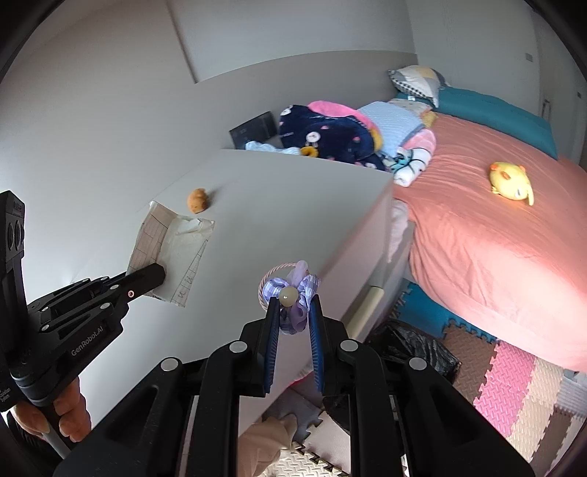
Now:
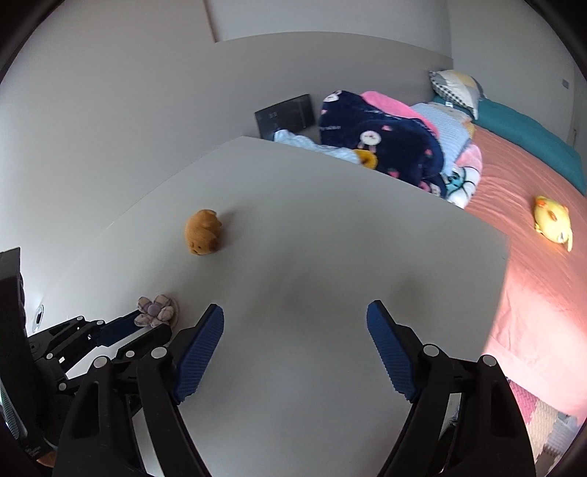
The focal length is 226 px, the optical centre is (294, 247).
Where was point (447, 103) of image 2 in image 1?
[409, 97]
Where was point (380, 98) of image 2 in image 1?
[324, 105]
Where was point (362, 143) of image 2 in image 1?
[308, 142]
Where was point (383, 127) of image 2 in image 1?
[322, 127]
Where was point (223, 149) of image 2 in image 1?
[208, 159]
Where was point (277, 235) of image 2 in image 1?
[238, 196]
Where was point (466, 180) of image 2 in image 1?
[413, 159]
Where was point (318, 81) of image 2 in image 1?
[278, 99]
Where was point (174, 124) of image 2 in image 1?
[173, 144]
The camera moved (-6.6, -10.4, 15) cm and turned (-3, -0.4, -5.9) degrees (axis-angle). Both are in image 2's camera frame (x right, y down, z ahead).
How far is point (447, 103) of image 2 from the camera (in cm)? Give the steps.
In image 1: (409, 97)
Lens distortion: too large to triangulate
Depth ≈ 105.9 cm
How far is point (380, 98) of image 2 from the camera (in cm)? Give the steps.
In image 1: (324, 105)
Lens distortion: too large to triangulate
Depth ≈ 43.8 cm
